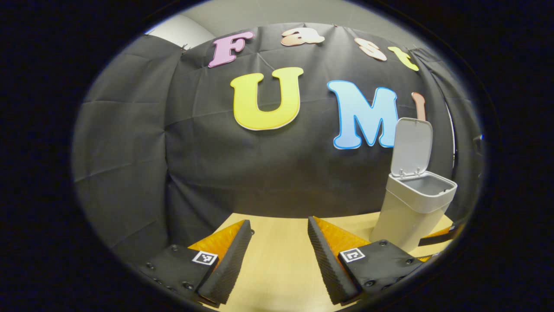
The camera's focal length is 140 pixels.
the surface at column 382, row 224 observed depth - 12.1 in
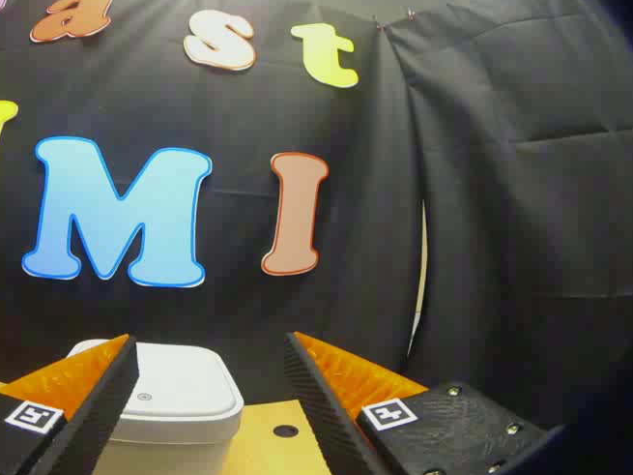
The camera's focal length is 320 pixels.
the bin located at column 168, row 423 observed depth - 8.2 in
